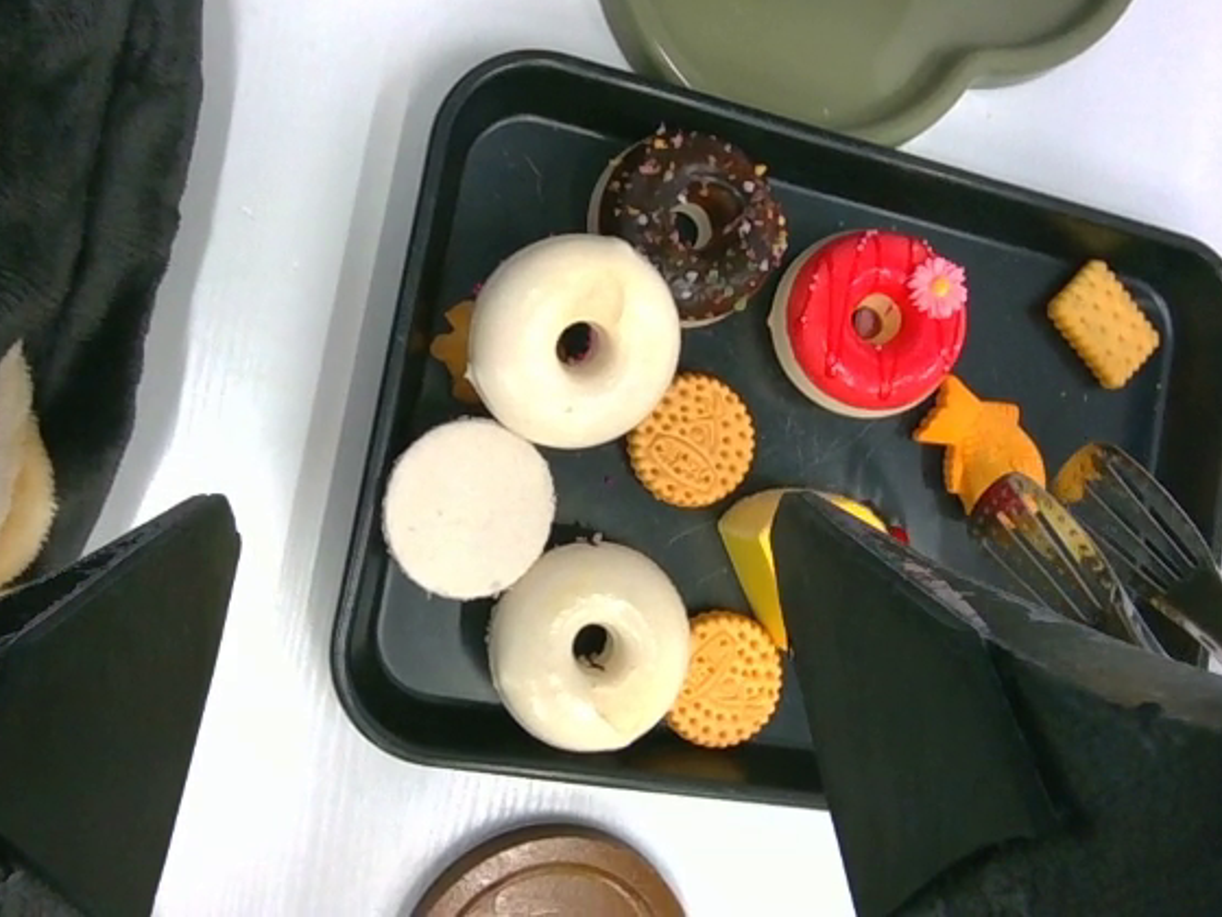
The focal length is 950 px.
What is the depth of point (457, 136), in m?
0.32
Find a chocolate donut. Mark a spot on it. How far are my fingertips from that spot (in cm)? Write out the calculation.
Where the fingertips would meet: pixel (502, 514), depth ~ 14.9 cm
Chocolate donut: pixel (681, 197), depth ~ 32.6 cm
Ahead = object depth - fingertip depth = 32.6 - 14.9 = 17.7 cm
Right of the fingertips ~ 6.0 cm
Down from the fingertips ~ -8.7 cm
Distance = sqrt(ahead**2 + right**2 + down**2) = sqrt(17.7**2 + 6.0**2 + (-8.7)**2) = 20.6 cm
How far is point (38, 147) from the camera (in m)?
0.22
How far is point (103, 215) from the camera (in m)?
0.25
